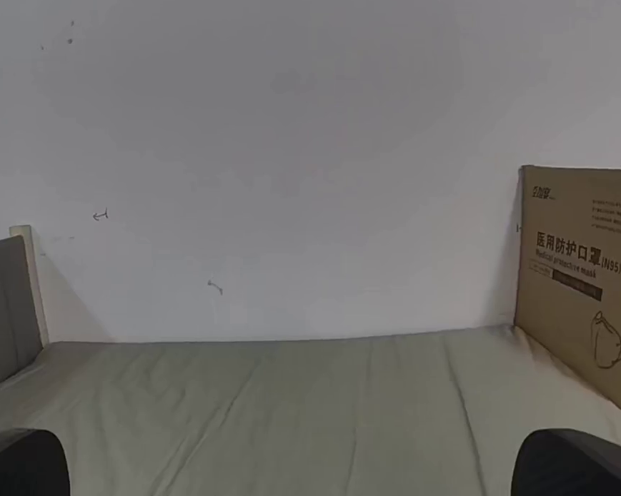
Estimate how far from the lens the spot at (340, 241) is. Use millimetres. Roughly is fine.
about 1145mm

What's the difference between how far the spot at (247, 199) is and how far the spot at (339, 440) is from the camera (millimetres)? Roughly is fine.
about 416mm

What's the depth of the spot at (543, 355) in this frame (millimetres)? Roughly is fine.
about 963mm

